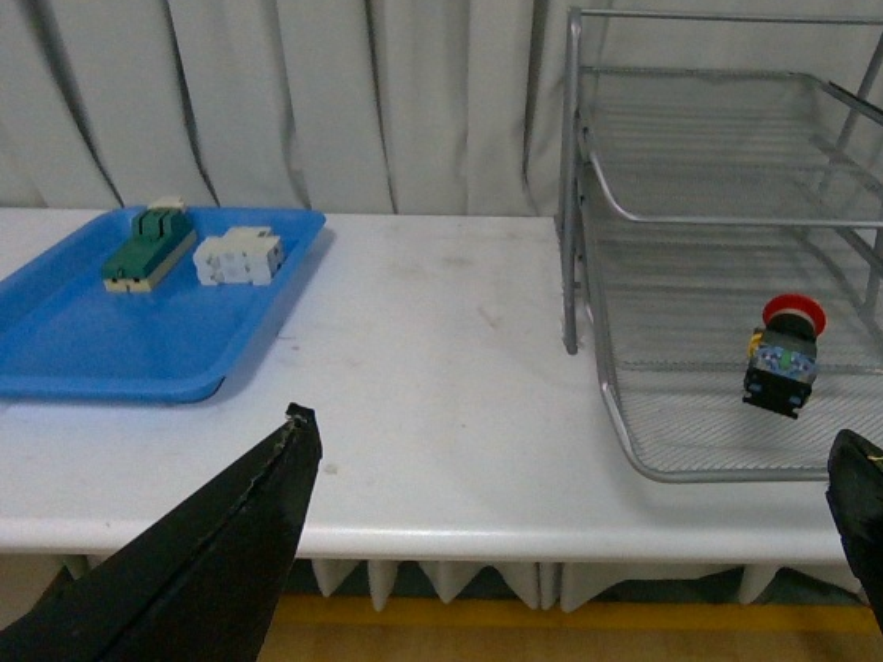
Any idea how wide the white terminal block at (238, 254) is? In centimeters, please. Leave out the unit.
8.4
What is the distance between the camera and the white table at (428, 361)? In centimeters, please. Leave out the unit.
53.5
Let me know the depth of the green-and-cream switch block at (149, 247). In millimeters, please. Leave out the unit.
633
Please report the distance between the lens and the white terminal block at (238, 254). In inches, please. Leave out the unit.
24.2
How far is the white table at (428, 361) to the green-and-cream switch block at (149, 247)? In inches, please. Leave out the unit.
12.8
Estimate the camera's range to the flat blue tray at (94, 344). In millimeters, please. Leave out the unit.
550
